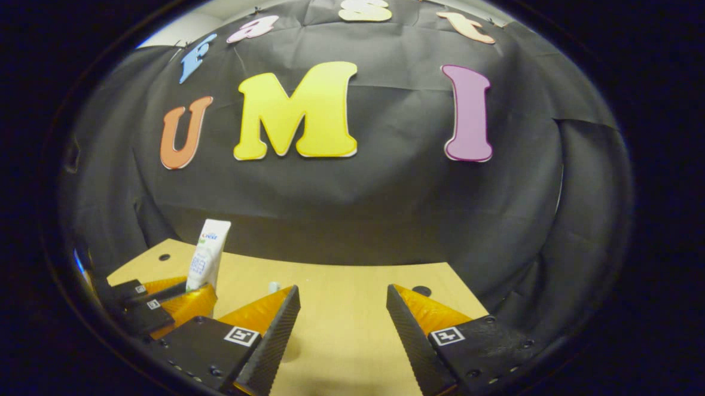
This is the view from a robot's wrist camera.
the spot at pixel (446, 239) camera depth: 51.6 centimetres
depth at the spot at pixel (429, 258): 55.1 centimetres
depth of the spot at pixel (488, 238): 48.3 centimetres
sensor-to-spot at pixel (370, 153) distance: 44.4 centimetres
